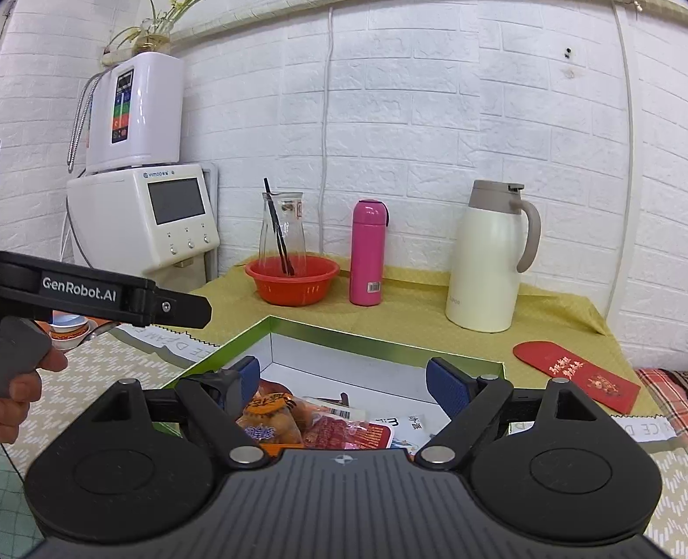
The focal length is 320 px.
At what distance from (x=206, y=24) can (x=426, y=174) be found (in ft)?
2.33

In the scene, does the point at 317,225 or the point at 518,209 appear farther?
the point at 317,225

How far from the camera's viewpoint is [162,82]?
1.890 ft

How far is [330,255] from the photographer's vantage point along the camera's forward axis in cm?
73.0

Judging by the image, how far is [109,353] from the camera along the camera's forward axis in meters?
0.39

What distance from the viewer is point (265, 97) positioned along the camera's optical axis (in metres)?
0.67

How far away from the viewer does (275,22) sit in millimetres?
606

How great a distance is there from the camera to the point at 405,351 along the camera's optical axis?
33.8 centimetres

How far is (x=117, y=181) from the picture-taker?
578 mm

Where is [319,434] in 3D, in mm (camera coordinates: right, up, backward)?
(-19, -124, -238)

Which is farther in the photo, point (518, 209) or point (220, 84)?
point (220, 84)

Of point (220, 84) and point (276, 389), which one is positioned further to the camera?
point (220, 84)

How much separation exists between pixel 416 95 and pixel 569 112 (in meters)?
0.33

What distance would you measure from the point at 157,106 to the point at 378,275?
2.091ft

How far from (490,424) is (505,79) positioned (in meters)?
0.68

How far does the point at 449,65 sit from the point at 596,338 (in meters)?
0.62

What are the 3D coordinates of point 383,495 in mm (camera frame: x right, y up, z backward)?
(6, -35, -44)

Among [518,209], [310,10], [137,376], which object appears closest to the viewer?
[137,376]

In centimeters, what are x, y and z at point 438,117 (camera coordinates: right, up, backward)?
(18.7, 32.3, -57.3)

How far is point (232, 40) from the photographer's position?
65.1 centimetres

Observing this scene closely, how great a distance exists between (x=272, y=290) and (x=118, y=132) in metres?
0.55

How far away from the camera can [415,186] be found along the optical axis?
2.066 ft

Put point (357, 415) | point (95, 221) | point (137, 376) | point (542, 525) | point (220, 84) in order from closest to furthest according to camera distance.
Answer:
point (542, 525) < point (357, 415) < point (137, 376) < point (95, 221) < point (220, 84)
